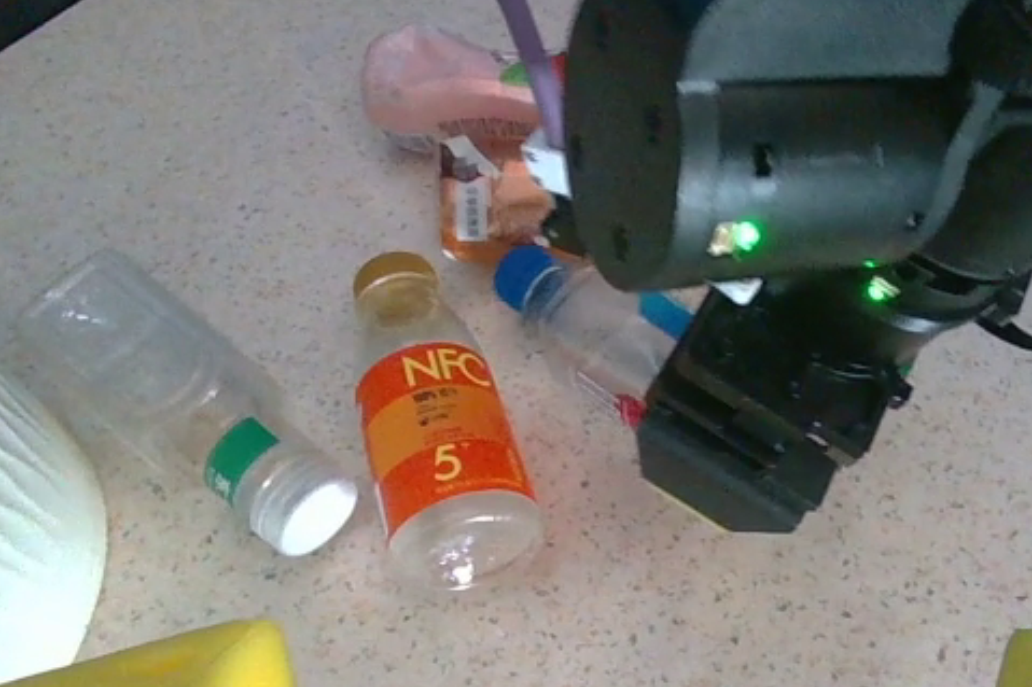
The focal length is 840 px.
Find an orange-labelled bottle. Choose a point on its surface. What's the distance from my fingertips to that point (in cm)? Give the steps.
Where the fingertips would meet: at (640, 672), depth ~ 9.3 cm
Orange-labelled bottle: at (464, 517), depth ~ 29.2 cm
Ahead = object depth - fingertip depth = 29.2 - 9.3 = 19.9 cm
Right of the fingertips ~ -5.8 cm
Down from the fingertips ~ 1.9 cm
Total distance = sqrt(ahead**2 + right**2 + down**2) = sqrt(19.9**2 + (-5.8)**2 + 1.9**2) = 20.8 cm
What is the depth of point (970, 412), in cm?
37.4
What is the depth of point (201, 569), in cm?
35.0
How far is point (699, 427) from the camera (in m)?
0.255
